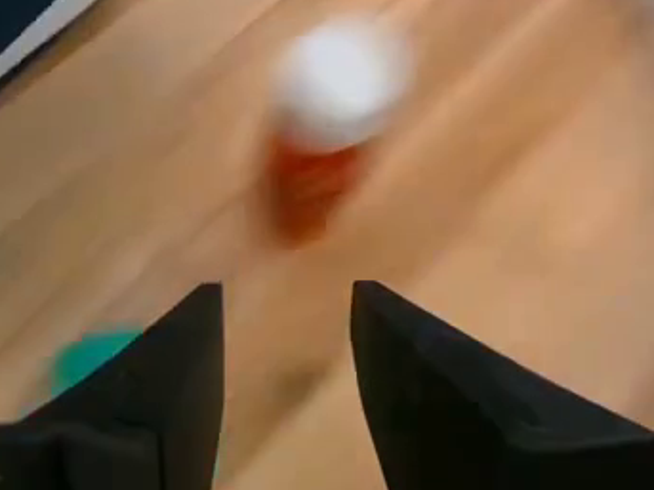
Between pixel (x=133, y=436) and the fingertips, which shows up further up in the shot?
the fingertips

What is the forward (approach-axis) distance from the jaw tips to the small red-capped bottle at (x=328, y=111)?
roughly 60 millimeters

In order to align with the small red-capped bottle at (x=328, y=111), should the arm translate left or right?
right

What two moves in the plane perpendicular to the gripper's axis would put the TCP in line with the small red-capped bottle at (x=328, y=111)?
right: 13 millimeters; up: 23 millimeters

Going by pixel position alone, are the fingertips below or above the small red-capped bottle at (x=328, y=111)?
below

